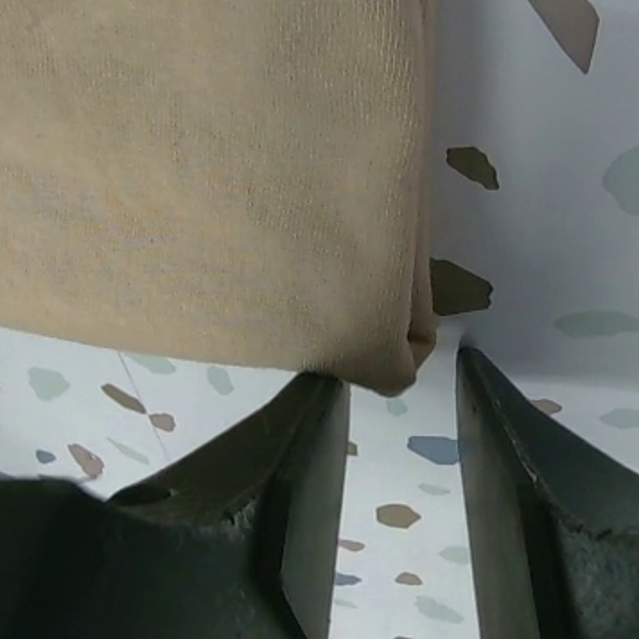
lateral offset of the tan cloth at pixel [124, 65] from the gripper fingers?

Roughly 40 millimeters to the left for the tan cloth.

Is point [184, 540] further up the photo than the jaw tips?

No.

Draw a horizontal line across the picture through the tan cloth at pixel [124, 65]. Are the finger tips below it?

Yes.

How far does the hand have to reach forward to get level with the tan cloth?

The tan cloth is 8 millimeters ahead.

